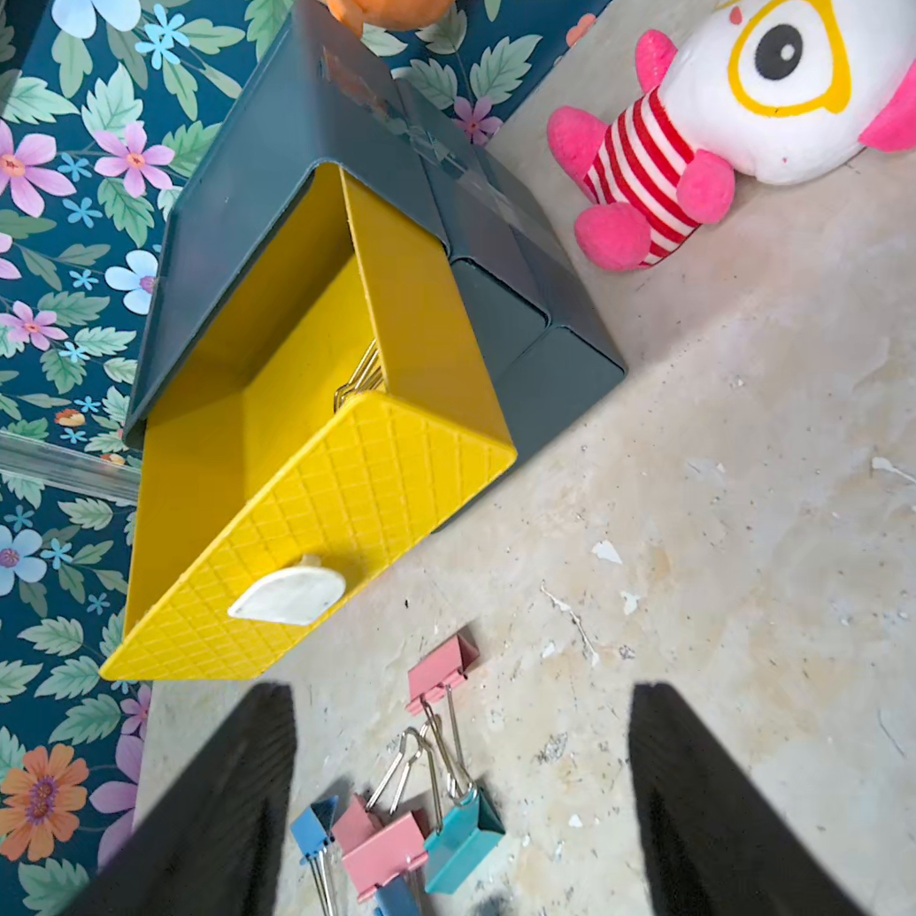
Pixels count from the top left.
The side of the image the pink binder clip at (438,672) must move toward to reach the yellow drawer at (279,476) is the left.
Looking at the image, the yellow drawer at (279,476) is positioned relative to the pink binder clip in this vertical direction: up.
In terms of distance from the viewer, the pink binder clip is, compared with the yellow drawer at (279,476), farther.
